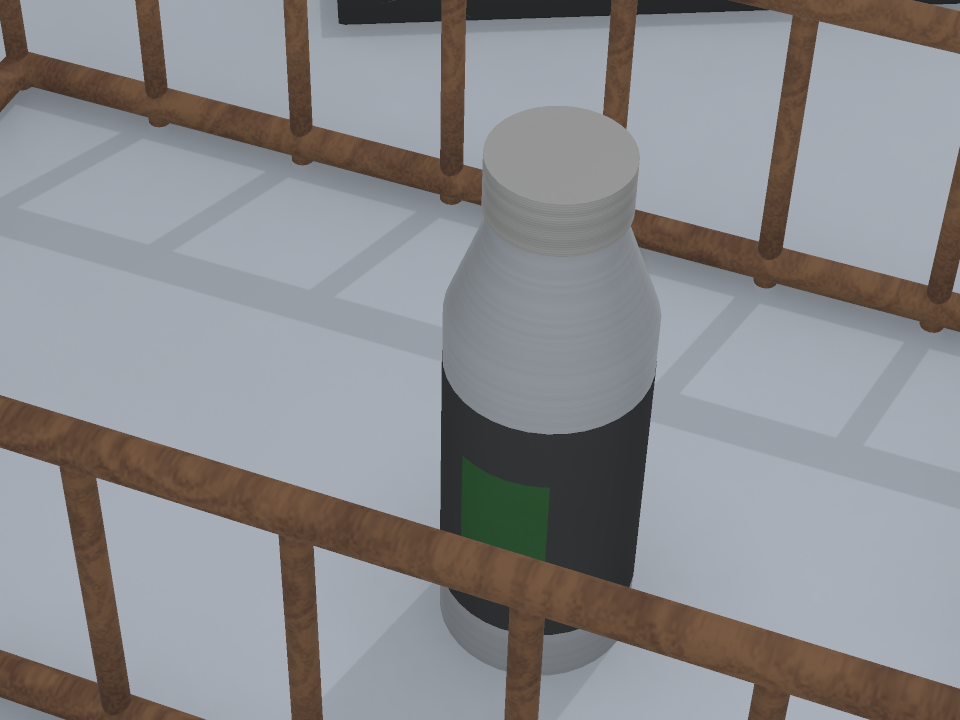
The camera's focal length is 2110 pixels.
Is the distance from the camera to pixel (690, 577) greater than the distance to the bottle at (548, 370)? Reply YES or NO.
YES
Camera distance of pixel (26, 417)?
40.0 centimetres
Is pixel (545, 300) or is pixel (866, 101) the farther one from the camera?
pixel (866, 101)
How far from pixel (26, 417) is the bottle at (548, 370)?
10.1 centimetres
How far back from the lens is pixel (490, 607)?
46.8 centimetres
